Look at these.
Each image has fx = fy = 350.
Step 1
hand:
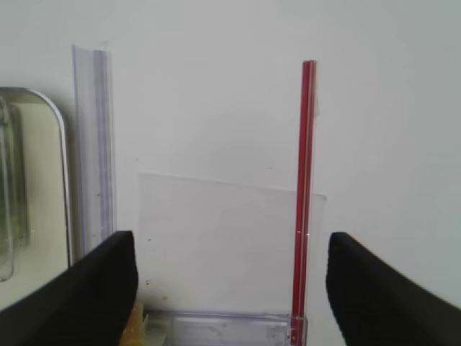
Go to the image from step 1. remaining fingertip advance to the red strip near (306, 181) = 17 cm
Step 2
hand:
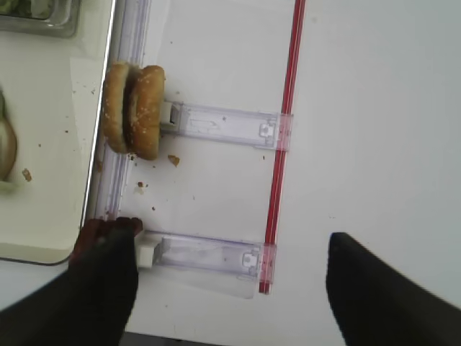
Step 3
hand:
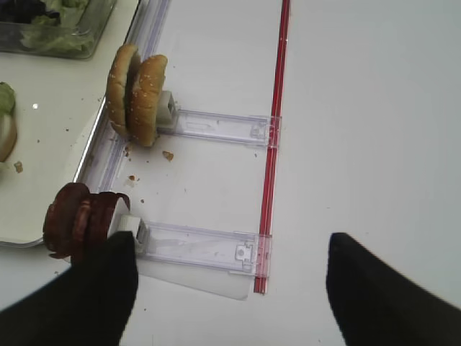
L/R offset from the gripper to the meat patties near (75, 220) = 12 cm to the left
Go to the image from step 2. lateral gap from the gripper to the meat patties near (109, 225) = 11 cm to the left
